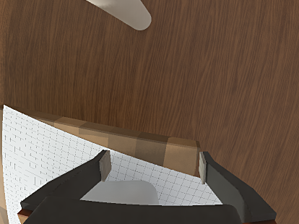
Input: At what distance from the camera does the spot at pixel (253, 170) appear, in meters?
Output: approximately 0.950 m
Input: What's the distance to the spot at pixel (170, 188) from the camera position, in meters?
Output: approximately 0.317 m
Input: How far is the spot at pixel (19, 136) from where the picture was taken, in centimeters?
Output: approximately 33.2 cm
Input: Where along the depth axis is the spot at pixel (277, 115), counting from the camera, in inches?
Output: approximately 34.3 in
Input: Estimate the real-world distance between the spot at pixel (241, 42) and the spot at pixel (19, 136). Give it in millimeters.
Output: approximately 837 mm
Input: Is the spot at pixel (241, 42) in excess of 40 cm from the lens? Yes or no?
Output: yes
